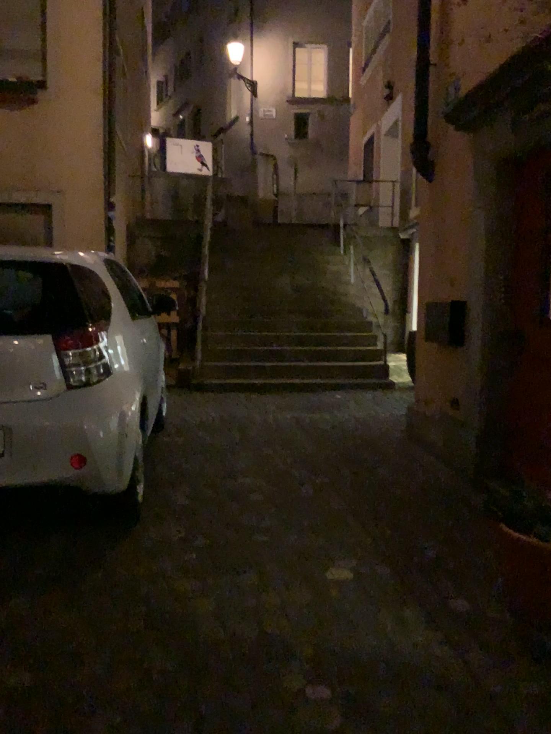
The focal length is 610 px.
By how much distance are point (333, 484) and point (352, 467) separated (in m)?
0.38

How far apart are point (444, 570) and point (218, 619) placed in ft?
3.41

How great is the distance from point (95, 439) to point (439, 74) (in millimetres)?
3403

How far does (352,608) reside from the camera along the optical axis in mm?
2422

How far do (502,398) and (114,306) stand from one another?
238 cm

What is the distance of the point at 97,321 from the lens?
3102 mm

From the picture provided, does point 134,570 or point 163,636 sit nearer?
point 163,636

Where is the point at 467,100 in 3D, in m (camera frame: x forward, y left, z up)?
(2.31, -0.73, 0.98)

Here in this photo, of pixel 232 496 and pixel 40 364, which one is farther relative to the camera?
pixel 232 496

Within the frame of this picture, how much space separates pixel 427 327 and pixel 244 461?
170cm

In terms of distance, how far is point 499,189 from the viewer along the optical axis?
147 inches

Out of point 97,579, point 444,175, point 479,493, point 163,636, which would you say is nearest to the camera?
point 163,636

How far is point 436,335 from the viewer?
4426 millimetres

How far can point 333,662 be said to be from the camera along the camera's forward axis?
2.10 m

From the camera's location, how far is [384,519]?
10.8 feet

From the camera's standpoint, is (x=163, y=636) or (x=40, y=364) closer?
(x=163, y=636)

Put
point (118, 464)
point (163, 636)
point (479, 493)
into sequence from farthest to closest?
1. point (479, 493)
2. point (118, 464)
3. point (163, 636)

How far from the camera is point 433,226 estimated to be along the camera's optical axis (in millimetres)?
4500

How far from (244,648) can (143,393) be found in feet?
9.11

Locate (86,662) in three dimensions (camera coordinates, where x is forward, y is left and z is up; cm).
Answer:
(210, 65, -104)

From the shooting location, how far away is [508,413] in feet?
12.3

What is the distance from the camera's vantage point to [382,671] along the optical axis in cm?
205

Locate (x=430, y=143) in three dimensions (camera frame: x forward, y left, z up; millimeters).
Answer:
(4500, -1147, 1586)
